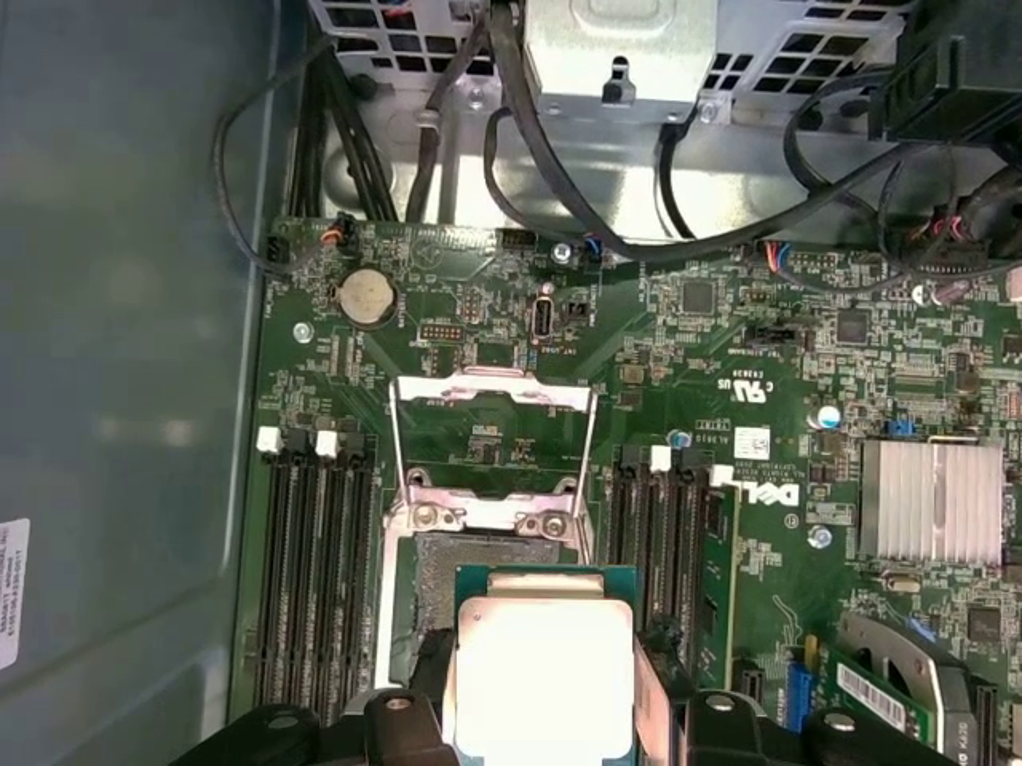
Prompt: The ribbed silver heatsink — how wide is it in reality, in m? Number only.
Response: 0.048

